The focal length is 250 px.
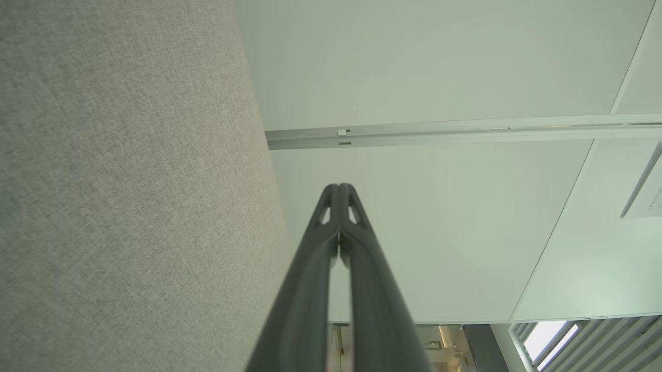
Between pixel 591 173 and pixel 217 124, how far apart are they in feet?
3.147

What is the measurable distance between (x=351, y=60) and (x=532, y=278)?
1.038m

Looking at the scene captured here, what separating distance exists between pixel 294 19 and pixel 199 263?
552mm

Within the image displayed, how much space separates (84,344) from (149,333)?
0.045 meters

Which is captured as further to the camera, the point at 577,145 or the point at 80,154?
the point at 577,145

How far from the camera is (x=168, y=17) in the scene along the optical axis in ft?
0.616

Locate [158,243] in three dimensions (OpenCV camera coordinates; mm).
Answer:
(-121, 45, 172)

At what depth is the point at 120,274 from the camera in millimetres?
143

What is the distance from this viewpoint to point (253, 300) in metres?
0.322

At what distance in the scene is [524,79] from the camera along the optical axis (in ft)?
1.856

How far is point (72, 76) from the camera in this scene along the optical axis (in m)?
0.118

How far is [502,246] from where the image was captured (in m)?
0.871

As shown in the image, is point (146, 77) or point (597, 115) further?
point (597, 115)

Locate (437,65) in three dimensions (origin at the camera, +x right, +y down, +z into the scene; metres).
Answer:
(0.243, -0.262, 0.572)

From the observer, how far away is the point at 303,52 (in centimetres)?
59.6

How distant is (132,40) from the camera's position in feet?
0.508

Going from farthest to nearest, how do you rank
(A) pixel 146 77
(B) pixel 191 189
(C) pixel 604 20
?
1. (C) pixel 604 20
2. (B) pixel 191 189
3. (A) pixel 146 77

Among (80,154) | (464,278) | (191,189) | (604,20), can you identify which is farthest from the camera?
(464,278)

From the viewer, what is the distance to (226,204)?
0.873 feet

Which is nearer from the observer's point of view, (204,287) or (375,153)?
(204,287)

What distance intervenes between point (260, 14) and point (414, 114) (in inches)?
17.22

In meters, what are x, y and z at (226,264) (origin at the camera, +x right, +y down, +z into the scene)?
(-0.109, 0.089, 0.259)

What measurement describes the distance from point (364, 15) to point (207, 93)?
444 mm
